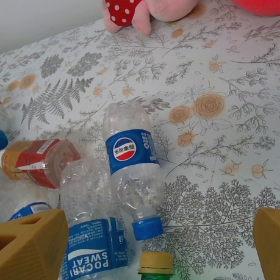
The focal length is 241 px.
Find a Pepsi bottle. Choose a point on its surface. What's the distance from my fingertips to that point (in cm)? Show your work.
Where the fingertips would meet: at (160, 220), depth ≈ 9.4 cm
Pepsi bottle: at (131, 164), depth ≈ 25.1 cm
Ahead = object depth − fingertip depth = 25.1 − 9.4 = 15.7 cm
Right of the fingertips ≈ -3.0 cm
Down from the fingertips ≈ -0.1 cm
Distance = √(ahead² + right² + down²) = √(15.7² + (-3.0)² + (-0.1)²) = 16.0 cm
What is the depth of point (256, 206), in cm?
24.2
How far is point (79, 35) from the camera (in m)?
0.510
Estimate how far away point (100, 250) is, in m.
0.217
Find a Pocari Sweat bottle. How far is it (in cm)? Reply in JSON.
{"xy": [88, 231], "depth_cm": 22.5}
